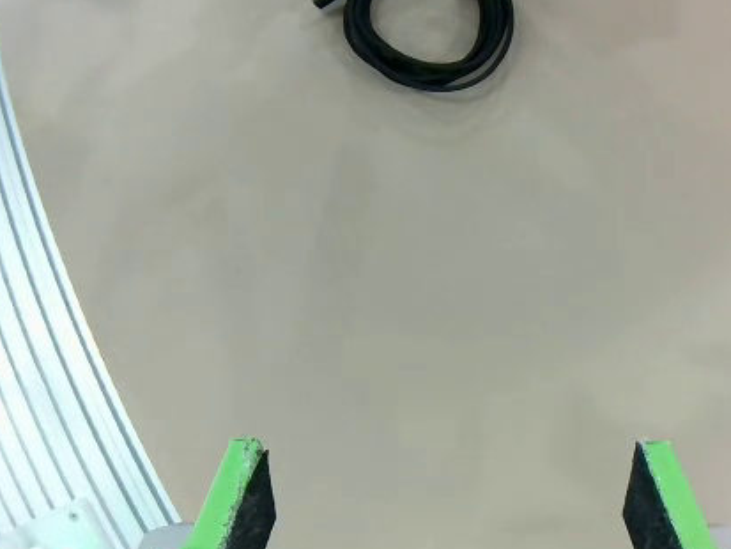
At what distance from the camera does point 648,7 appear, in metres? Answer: Around 0.455 metres.
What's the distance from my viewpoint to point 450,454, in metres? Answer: Around 0.434 metres.
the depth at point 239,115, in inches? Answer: Around 18.2 inches.
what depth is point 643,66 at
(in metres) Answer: Around 0.451 metres.
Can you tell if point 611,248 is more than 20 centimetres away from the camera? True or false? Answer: True.
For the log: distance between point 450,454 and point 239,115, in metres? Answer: Around 0.285 metres.
